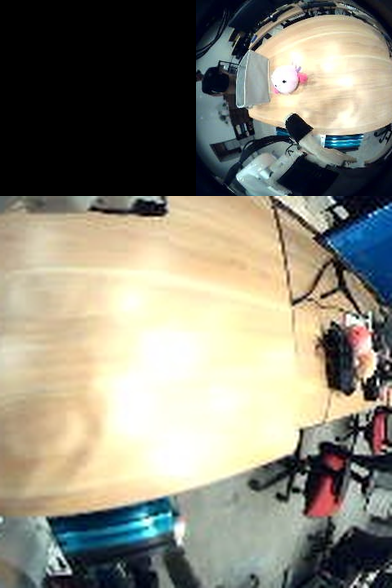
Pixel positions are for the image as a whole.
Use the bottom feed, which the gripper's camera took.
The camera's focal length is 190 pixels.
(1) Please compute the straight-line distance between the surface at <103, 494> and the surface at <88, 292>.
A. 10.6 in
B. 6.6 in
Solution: A
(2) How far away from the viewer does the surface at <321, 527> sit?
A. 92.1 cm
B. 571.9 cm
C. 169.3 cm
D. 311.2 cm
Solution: C
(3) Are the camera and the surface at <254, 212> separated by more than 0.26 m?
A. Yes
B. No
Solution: A
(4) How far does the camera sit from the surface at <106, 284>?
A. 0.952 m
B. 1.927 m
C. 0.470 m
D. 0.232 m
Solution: D
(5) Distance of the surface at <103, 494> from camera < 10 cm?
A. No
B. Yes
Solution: A
